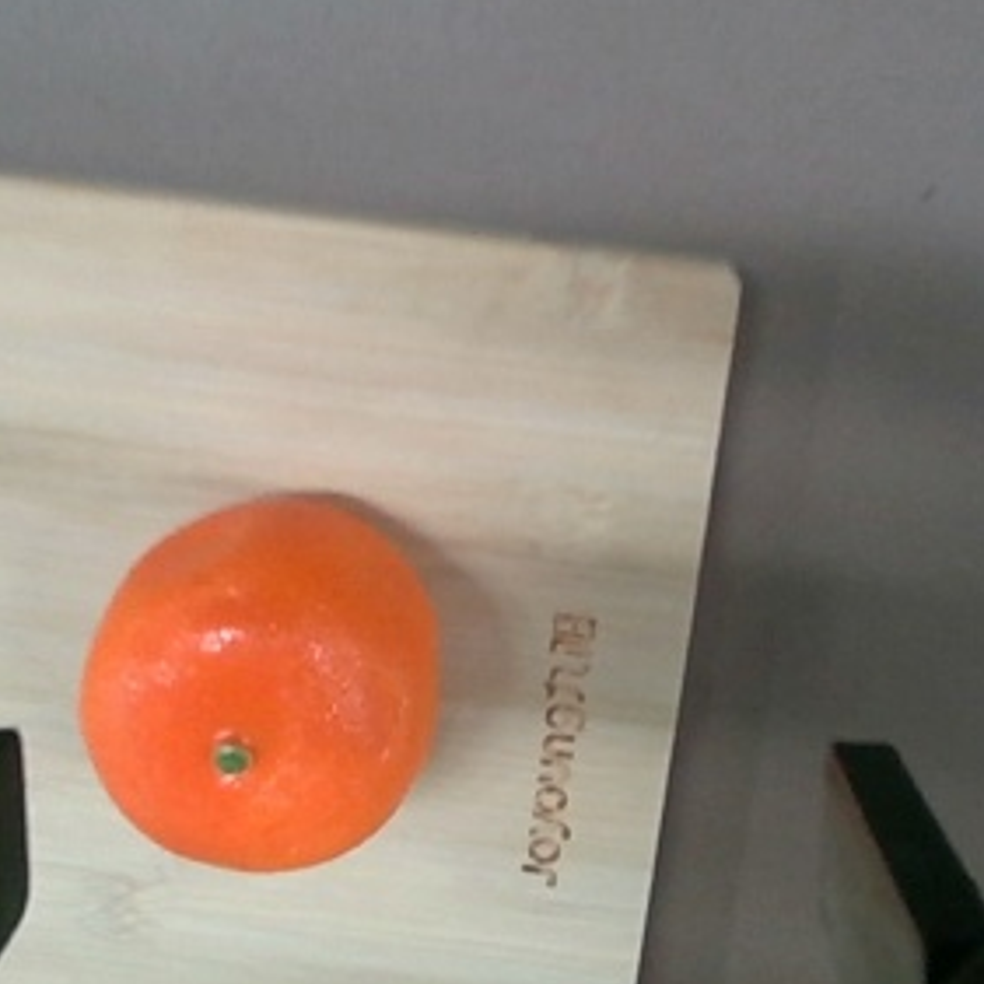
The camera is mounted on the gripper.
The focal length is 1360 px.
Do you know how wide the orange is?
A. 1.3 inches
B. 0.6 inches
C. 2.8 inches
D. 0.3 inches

C. 2.8 inches

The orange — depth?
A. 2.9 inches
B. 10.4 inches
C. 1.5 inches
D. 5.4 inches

B. 10.4 inches

